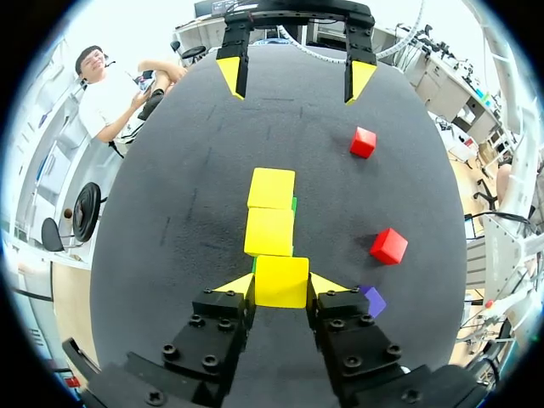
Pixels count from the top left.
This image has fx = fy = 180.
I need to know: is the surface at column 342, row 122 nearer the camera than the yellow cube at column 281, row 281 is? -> no
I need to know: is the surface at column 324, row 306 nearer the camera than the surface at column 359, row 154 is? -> yes
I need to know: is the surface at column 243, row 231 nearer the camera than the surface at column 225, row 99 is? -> yes
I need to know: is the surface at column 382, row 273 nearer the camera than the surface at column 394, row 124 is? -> yes
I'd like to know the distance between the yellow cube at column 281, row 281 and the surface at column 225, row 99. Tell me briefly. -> About 33.7 centimeters.
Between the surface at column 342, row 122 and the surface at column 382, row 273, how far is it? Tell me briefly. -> That's roughly 24.0 centimeters.
